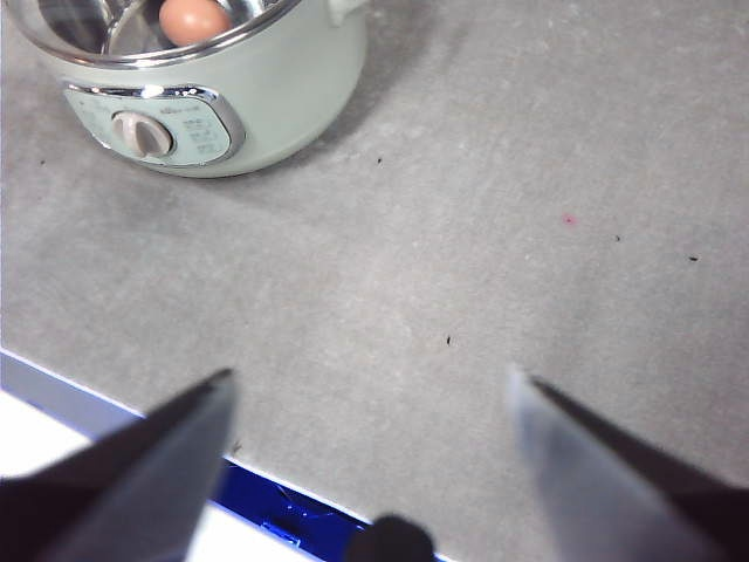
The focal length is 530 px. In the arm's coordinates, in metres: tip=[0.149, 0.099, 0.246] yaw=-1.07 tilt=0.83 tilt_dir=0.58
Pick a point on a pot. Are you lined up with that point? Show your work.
Pot: at (212, 105)
Where the gripper would land if it went straight down: (409, 489)
Offset right in the picture: about -0.125 m
Offset up in the picture: about 0.224 m
Picture right, in the arm's axes = (cos(yaw), sin(yaw)) = (cos(-1.07), sin(-1.07)) = (0.480, -0.877)
Picture up, in the arm's axes = (-sin(yaw), cos(yaw)) = (0.877, 0.480)
Move = offset right * picture right + offset up * picture up = -0.125 * (0.480, -0.877) + 0.224 * (0.877, 0.480) = (0.136, 0.217) m
Goal = tip + move = (0.149, 0.099) + (0.136, 0.217) = (0.285, 0.316) m
Distance to move = sqrt(0.136^2 + 0.217^2) = 0.256 m
Lined up (within 0.02 m)? 0.256 >= 0.02, so no
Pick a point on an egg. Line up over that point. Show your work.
Egg: at (193, 19)
Where the gripper would land if it went straight down: (409, 489)
Offset right in the picture: about -0.166 m
Offset up in the picture: about 0.337 m
Picture right, in the arm's axes = (cos(yaw), sin(yaw)) = (cos(-1.07), sin(-1.07)) = (0.480, -0.877)
Picture up, in the arm's axes = (-sin(yaw), cos(yaw)) = (0.877, 0.480)
Move = offset right * picture right + offset up * picture up = -0.166 * (0.480, -0.877) + 0.337 * (0.877, 0.480) = (0.216, 0.307) m
Goal = tip + move = (0.149, 0.099) + (0.216, 0.307) = (0.365, 0.406) m
Distance to move = sqrt(0.216^2 + 0.307^2) = 0.375 m
Lined up before the move (within 0.02 m)? 0.375 >= 0.02, so no
